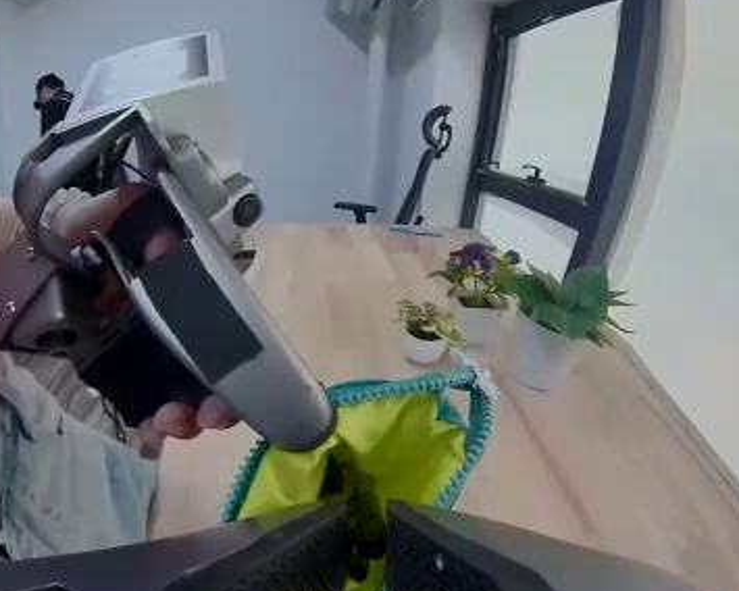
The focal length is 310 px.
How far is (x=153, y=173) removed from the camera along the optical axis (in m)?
0.10

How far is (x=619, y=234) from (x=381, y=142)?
1.77 m

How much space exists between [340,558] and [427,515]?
3.6cm

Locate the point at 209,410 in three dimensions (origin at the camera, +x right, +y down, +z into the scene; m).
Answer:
(-0.061, 0.042, 0.105)

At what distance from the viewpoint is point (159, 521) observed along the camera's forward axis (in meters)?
0.20

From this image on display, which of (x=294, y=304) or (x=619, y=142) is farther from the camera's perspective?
(x=619, y=142)

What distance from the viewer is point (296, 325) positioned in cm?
49.6

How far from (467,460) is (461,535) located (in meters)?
0.03

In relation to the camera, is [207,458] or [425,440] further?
[207,458]

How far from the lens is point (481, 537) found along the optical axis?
0.07 metres

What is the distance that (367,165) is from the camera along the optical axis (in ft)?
7.67

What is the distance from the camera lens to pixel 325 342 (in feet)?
1.50

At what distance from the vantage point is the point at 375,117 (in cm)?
213.7

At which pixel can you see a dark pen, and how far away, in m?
[365,537], 0.094 m

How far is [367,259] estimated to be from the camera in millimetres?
795

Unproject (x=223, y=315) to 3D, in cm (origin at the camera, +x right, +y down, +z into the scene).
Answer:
(-4.3, 0.5, 8.8)

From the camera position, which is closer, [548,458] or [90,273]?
[90,273]

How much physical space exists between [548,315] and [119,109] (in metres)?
0.37
